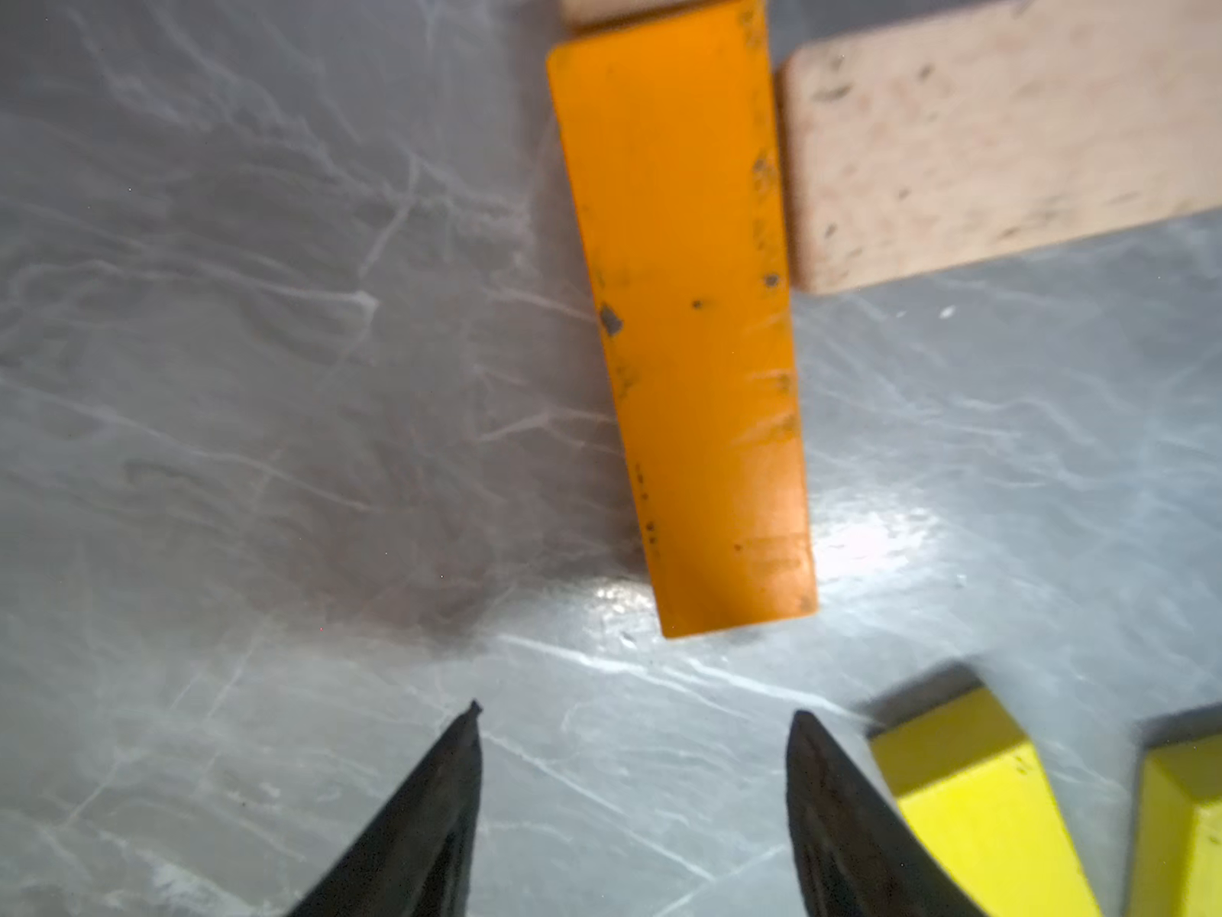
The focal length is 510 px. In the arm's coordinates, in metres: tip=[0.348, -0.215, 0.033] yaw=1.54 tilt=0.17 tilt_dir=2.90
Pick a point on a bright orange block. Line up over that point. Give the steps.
Bright orange block: pixel (662, 90)
Going straight down, the gripper lands at: (636, 672)
Error right in the picture: about 0.003 m
Error up in the picture: about 0.098 m
Picture right, in the arm's axes = (cos(yaw), sin(yaw)) = (cos(1.54), sin(1.54)) = (0.031, 1.000)
Picture up, in the arm's axes = (-sin(yaw), cos(yaw)) = (-1.000, 0.031)
Move = error right * picture right + error up * picture up = 0.003 * (0.031, 1.000) + 0.098 * (-1.000, 0.031) = (-0.098, 0.006) m
Goal = tip + move = (0.348, -0.215) + (-0.098, 0.006) = (0.250, -0.209) m
Length of the move = sqrt((-0.098)^2 + 0.006^2) = 0.098 m
Lined up before the move (within 0.02 m)? 0.098 >= 0.02, so no
